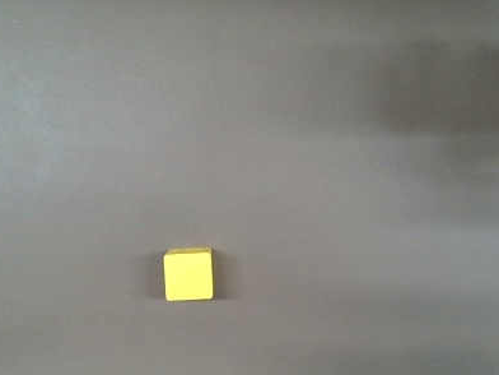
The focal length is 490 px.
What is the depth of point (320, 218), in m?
0.555
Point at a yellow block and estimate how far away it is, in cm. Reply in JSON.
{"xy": [189, 265], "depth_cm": 51.8}
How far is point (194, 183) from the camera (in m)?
0.559
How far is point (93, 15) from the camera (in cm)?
54.7
